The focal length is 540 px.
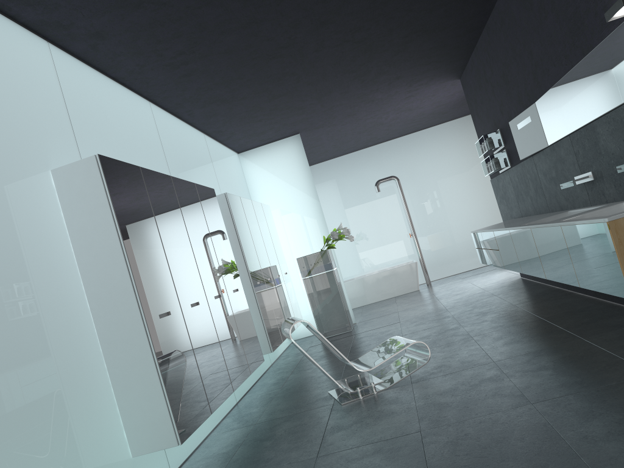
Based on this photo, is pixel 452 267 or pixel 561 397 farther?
pixel 452 267

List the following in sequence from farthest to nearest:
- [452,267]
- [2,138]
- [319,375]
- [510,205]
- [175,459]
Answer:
1. [452,267]
2. [510,205]
3. [319,375]
4. [175,459]
5. [2,138]

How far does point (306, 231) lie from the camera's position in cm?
1032

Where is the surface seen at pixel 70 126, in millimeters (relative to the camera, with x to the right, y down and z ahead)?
(-2018, -997, 4513)

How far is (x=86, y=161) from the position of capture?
399cm

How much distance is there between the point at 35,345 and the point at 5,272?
48 centimetres

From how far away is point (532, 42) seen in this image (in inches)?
233

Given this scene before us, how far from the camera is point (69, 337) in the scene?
367 centimetres

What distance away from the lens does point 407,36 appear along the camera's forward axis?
697 cm

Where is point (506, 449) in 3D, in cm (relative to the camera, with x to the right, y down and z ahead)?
(112, 118, 313)

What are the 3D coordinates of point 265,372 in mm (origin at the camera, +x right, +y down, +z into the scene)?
(-672, 1853, 7891)

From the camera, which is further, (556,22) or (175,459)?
(556,22)

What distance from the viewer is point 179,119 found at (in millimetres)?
7478

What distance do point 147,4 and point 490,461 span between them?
4.23 m

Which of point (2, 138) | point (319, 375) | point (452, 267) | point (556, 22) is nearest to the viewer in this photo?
point (2, 138)

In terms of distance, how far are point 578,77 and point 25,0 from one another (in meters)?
4.66

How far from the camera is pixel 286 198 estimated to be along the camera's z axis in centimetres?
1036

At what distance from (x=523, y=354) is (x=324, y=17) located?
12.8 feet

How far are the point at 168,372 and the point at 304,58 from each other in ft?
14.1

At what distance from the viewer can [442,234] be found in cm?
1374

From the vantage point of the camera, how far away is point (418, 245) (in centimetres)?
1307

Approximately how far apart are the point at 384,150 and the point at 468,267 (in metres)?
3.65

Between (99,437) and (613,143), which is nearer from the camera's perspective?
(99,437)
